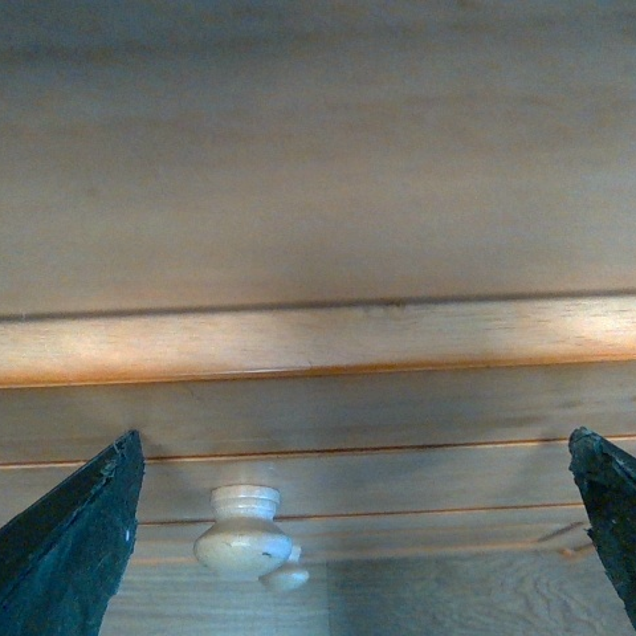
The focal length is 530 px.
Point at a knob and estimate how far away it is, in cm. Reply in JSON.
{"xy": [241, 531], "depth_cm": 11.4}
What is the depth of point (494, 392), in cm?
8.6
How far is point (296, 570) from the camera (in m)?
0.214
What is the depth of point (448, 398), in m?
0.085
